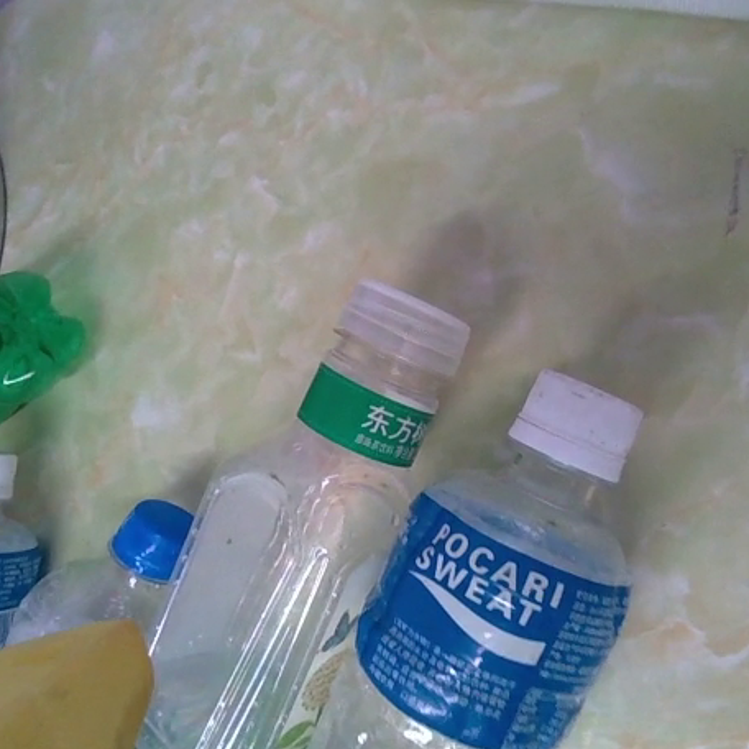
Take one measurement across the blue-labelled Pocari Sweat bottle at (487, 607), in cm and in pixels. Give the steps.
True size ≈ 5.8 cm
Edge pixels: (389, 561), (603, 662)
Size in pixels = √((603 - 389)² + (662 - 561)²) = 237 px
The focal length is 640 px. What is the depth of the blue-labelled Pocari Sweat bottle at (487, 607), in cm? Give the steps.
Depth = focal length × true size / size in pixels = 640 × 5.8 / 237 = 15.7 cm
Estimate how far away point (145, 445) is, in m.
0.295
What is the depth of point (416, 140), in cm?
24.9
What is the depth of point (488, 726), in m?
0.145
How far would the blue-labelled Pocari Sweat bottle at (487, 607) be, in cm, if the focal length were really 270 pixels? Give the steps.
Depth = focal length × true size / size in pixels = 270 × 5.8 / 237 = 6.6 cm
